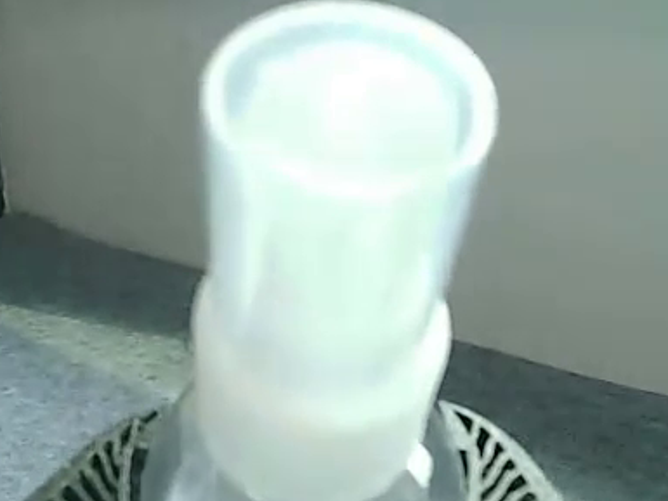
### What depth does the camera see the spot at pixel (14, 162) at?
Around 79.6 centimetres.

### Report the depth value at the spot at pixel (505, 357).
The camera is 51.3 centimetres from the spot at pixel (505, 357).

### Who's farther from the camera here, the spot at pixel (61, 54) or the spot at pixel (573, 319)?
It would be the spot at pixel (61, 54).

